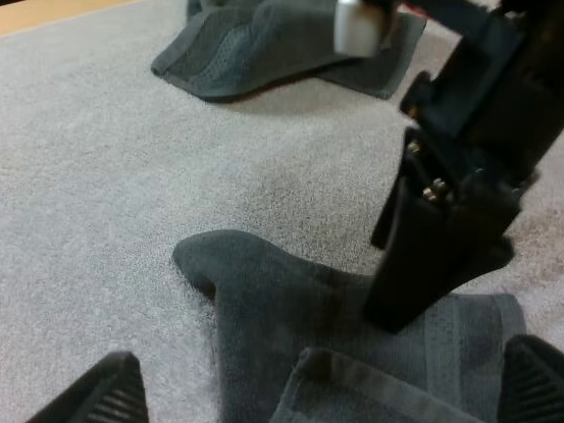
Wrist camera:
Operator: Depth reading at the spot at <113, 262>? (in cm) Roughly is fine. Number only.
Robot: 47
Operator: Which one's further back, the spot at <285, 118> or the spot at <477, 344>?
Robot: spot at <285, 118>
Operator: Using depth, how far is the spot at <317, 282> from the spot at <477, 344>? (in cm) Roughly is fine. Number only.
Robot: 12
